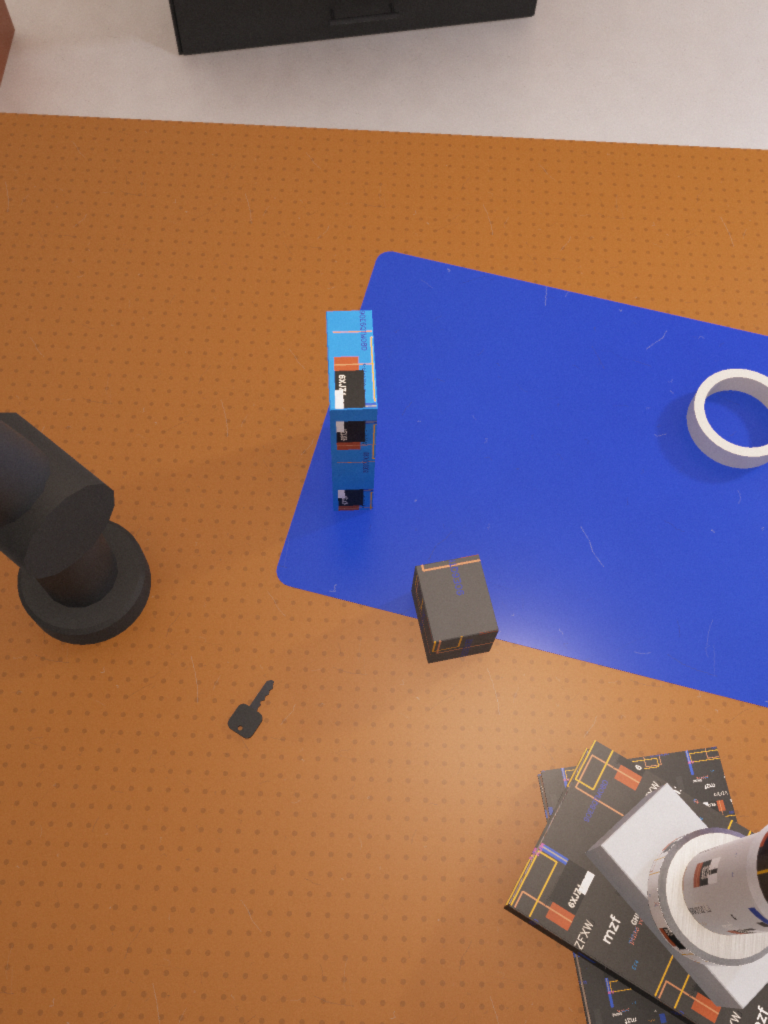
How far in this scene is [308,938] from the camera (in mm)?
764

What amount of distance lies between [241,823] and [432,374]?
17.62 inches

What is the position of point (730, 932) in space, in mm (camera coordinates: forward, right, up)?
(619, 213, -259)

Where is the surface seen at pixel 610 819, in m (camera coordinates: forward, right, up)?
(0.759, 0.171, -0.232)

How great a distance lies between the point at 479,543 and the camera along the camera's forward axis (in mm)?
901

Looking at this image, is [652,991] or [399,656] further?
[399,656]

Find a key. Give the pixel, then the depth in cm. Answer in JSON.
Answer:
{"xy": [249, 714], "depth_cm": 83.0}

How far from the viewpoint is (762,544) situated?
2.983 feet

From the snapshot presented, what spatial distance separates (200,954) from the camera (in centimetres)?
75.7

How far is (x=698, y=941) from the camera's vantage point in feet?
2.11

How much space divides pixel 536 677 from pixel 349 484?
0.748 ft

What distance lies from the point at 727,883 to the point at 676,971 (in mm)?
185

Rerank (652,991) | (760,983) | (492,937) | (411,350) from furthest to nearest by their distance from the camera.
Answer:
(411,350) → (492,937) → (652,991) → (760,983)

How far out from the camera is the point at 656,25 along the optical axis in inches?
80.53

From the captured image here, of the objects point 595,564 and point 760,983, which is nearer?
point 760,983

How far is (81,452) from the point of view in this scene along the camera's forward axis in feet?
3.04

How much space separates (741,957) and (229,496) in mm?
546

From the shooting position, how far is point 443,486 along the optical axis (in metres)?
0.92
